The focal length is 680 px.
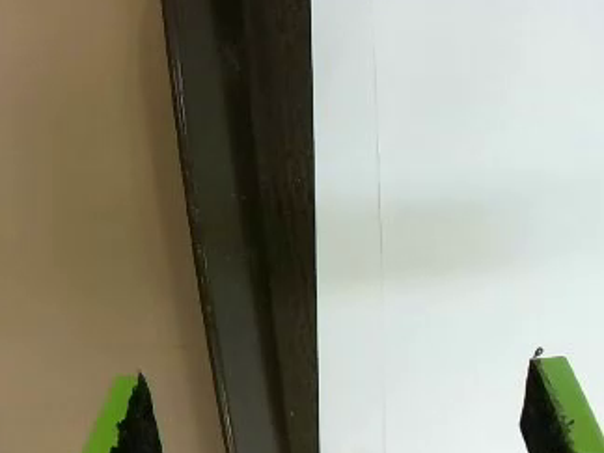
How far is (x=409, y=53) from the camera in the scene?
194 millimetres

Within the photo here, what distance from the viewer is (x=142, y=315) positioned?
0.23 m

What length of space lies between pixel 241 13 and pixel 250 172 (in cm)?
4.8

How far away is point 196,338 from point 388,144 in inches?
3.76

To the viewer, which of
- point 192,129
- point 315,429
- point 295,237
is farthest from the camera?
point 315,429

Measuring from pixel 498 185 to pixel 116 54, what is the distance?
128 millimetres

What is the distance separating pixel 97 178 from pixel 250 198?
0.05 meters

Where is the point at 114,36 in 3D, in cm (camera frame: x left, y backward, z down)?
(5.9, -19.8, -5.9)

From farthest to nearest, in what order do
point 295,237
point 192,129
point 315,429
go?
point 315,429
point 295,237
point 192,129

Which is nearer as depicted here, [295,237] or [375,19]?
[375,19]

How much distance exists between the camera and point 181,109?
7.28 inches

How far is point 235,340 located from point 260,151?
62mm

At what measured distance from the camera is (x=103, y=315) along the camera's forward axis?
0.23 metres

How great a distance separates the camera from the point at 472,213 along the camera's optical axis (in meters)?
0.21

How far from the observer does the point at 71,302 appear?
8.99 inches

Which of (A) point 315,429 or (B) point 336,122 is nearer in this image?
(B) point 336,122

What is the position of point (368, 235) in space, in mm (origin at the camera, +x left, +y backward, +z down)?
(-21, -212, 3)

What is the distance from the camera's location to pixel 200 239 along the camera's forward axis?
0.657ft

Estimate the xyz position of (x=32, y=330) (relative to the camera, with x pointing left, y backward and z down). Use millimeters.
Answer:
(98, -232, 40)

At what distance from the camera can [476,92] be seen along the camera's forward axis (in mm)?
198

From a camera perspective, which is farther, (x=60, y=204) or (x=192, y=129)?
(x=60, y=204)

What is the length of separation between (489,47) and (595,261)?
84mm

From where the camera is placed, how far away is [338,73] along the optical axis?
0.644ft
